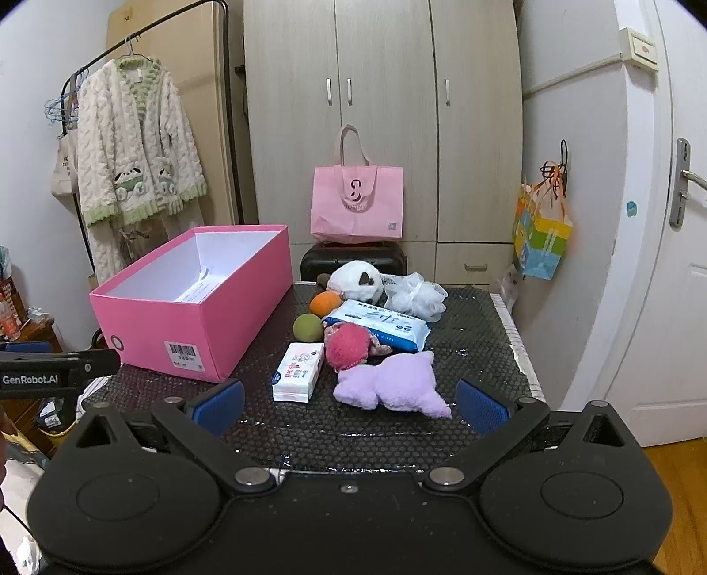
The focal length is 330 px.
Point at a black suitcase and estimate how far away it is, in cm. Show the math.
Pixel: (325, 258)
Edges: (300, 263), (405, 256)
Size in pixels = √((405 − 300)² + (263 − 256)²) = 105 px
Actual size ≈ 35.6 cm
Depth = focal length × actual size ÷ size in pixels = 330 × 35.6 ÷ 105 = 111.9 cm
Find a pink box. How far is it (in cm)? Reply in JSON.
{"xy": [185, 312], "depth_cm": 31.3}
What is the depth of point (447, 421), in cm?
30.0
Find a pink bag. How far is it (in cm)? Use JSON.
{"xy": [357, 202], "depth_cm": 107.3}
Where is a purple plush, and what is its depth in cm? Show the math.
Pixel: (403, 382)
Edges: (338, 384), (435, 384)
Size in pixels = 435 − 338 = 97 px
Actual size ≈ 9.7 cm
Depth = focal length × actual size ÷ size in pixels = 330 × 9.7 ÷ 97 = 33.0 cm
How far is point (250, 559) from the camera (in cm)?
3.7
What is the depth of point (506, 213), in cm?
116.4
